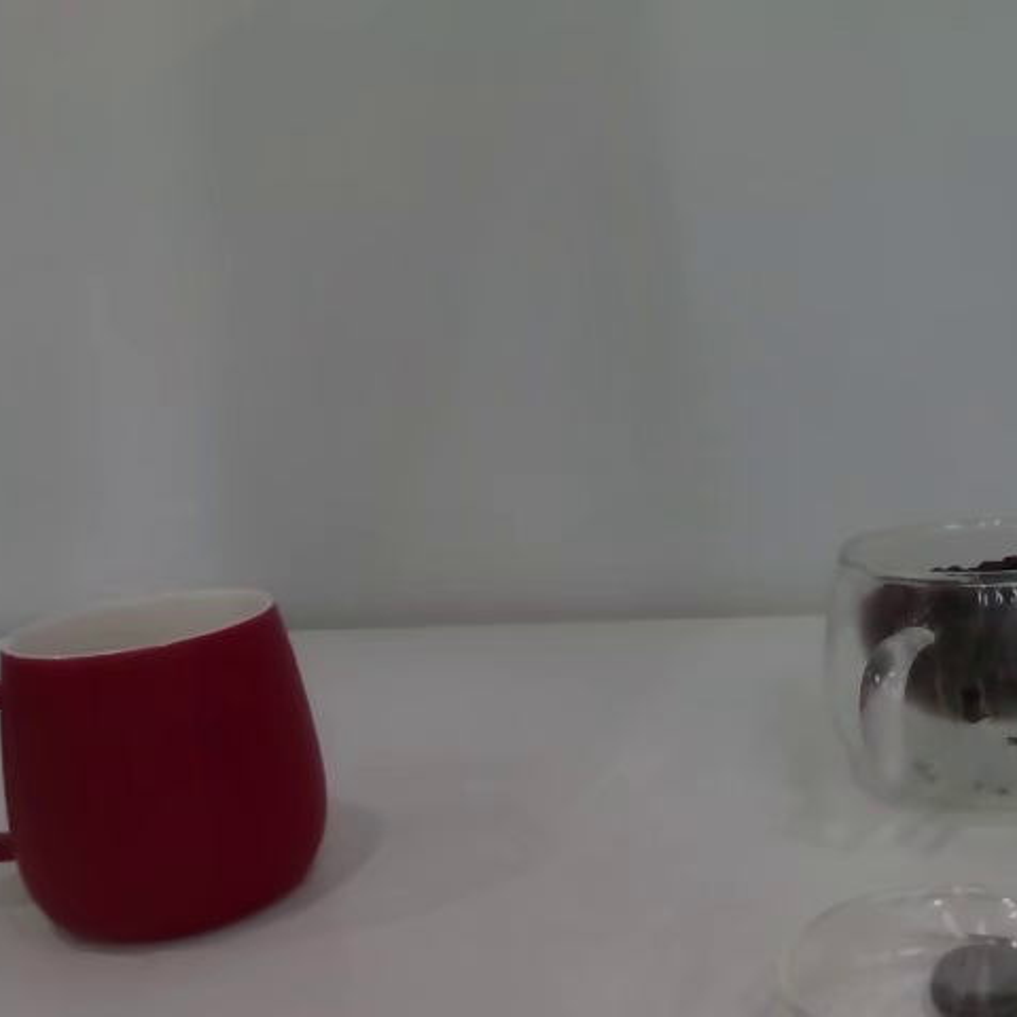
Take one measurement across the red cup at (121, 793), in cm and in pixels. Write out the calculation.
Physical size: about 10.5 cm
Edges: (81, 612), (155, 941)
Size in the image = sqrt((155 - 81)^2 + (941 - 612)^2) = 337 px
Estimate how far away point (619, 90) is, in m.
0.603
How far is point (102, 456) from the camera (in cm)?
70.8
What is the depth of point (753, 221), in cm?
60.5
